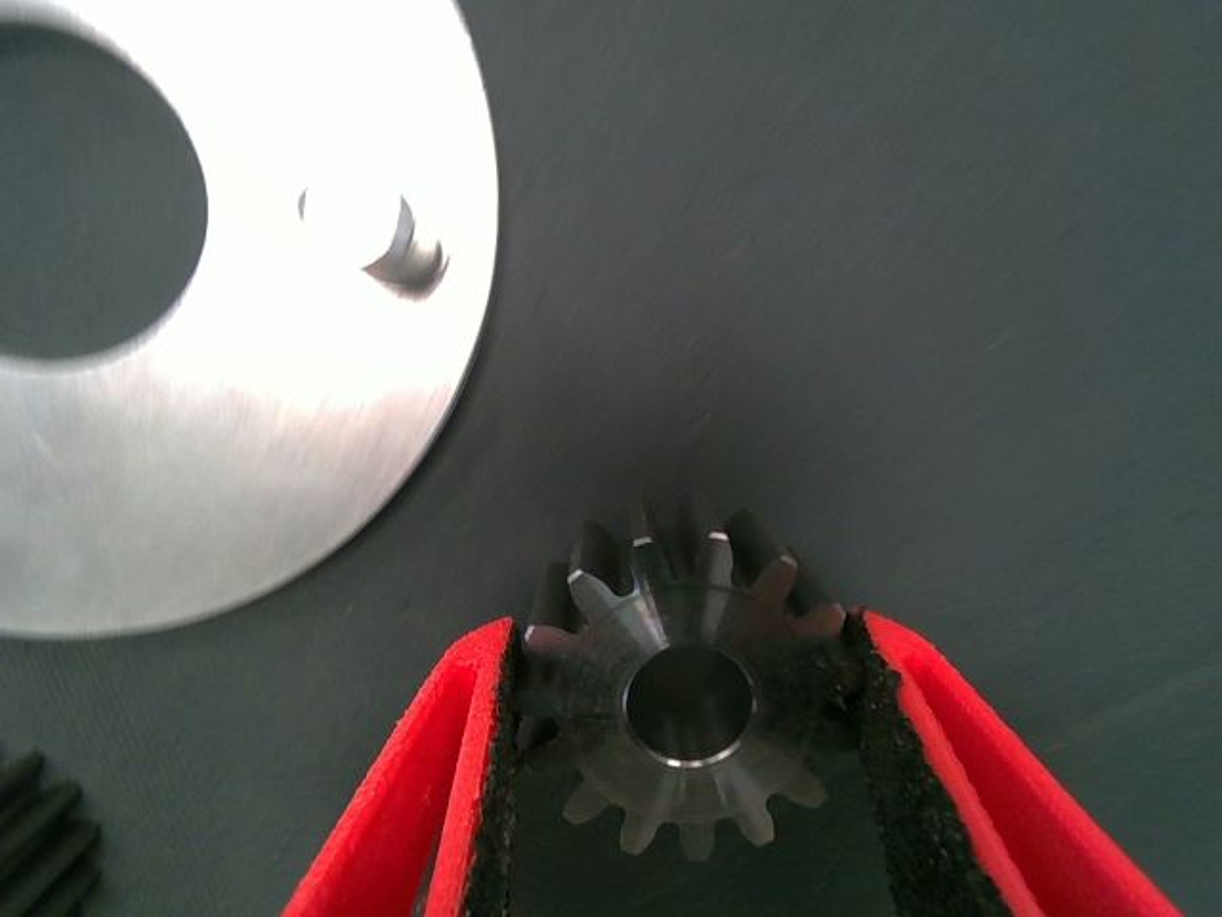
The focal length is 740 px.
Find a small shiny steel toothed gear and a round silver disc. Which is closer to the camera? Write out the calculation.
Small shiny steel toothed gear: at (690, 677), depth ≈ 8.6 cm
Round silver disc: at (184, 467), depth ≈ 11.6 cm
Depths: 8.6 < 11.6
Closer to the camera: small shiny steel toothed gear
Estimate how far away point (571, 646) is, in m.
0.086
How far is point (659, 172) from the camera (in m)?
0.122
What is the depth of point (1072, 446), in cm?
13.6
